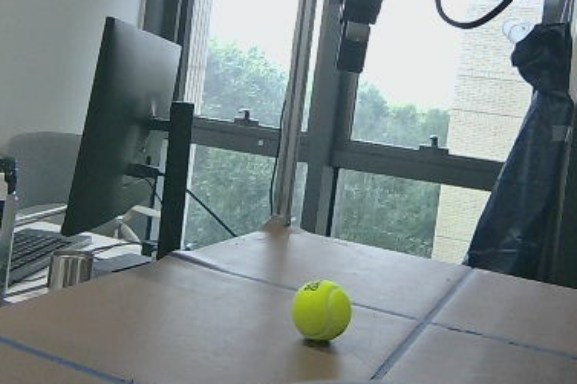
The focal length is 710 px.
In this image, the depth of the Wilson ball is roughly 77.3 cm.
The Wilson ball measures 6.6 cm across.
